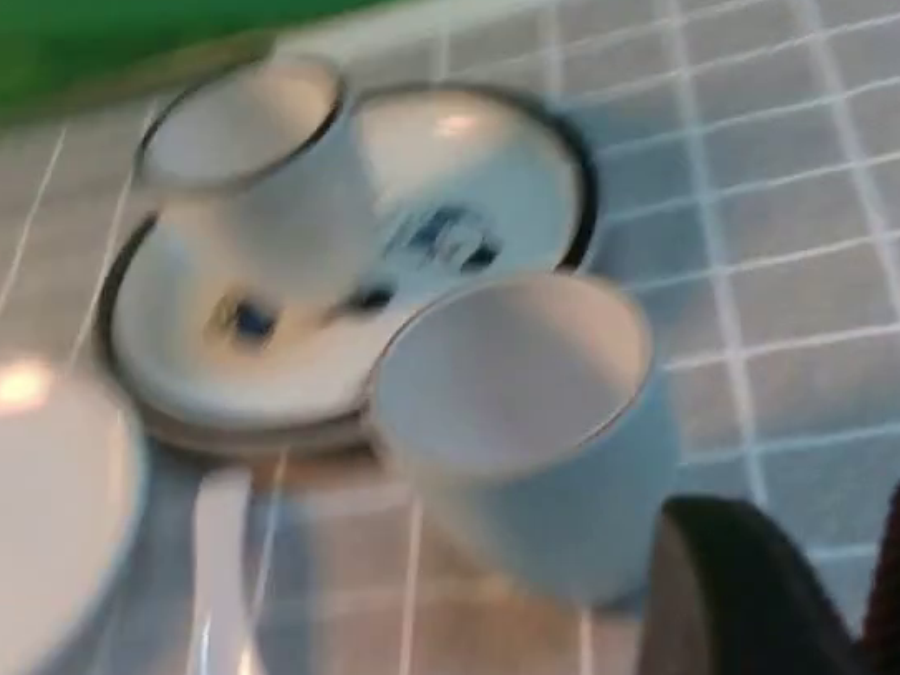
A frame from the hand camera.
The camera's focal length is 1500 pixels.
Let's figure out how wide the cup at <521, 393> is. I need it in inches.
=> Around 3.2 inches
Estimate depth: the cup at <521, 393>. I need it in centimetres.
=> Around 40.4 centimetres
